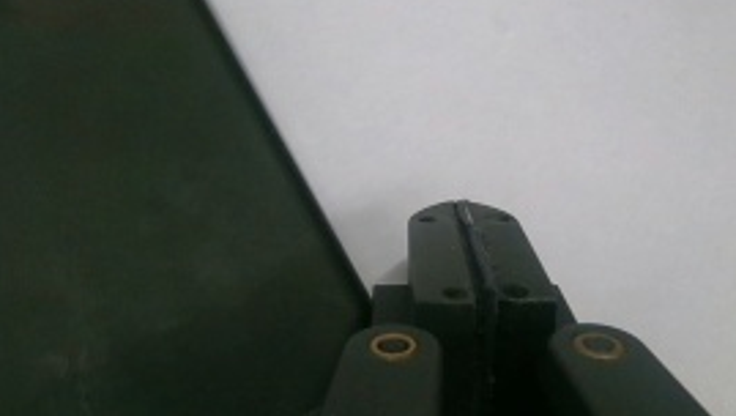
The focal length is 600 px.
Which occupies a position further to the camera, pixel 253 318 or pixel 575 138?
pixel 575 138

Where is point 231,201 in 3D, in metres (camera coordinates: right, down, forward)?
(-0.021, -0.001, 0.095)

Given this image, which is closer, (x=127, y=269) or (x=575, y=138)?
(x=127, y=269)

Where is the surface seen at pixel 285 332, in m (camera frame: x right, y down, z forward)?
(-0.012, 0.019, 0.089)

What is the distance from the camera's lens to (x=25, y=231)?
0.085m

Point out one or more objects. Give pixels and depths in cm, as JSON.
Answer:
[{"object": "black case", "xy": [50, 258], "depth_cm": 8.5}]

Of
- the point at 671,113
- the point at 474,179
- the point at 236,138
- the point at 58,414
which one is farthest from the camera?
the point at 671,113

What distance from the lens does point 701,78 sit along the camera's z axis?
148 millimetres

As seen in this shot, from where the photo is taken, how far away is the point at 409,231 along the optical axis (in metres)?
0.097

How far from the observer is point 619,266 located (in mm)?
122

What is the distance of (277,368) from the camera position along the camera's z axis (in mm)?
87

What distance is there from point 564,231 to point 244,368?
0.070 meters

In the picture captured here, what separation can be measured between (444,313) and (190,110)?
53mm

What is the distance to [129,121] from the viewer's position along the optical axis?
94 millimetres

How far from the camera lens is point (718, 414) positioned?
103 mm

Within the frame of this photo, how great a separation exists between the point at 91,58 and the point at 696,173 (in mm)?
128

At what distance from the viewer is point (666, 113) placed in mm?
141

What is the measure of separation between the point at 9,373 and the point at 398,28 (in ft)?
0.316
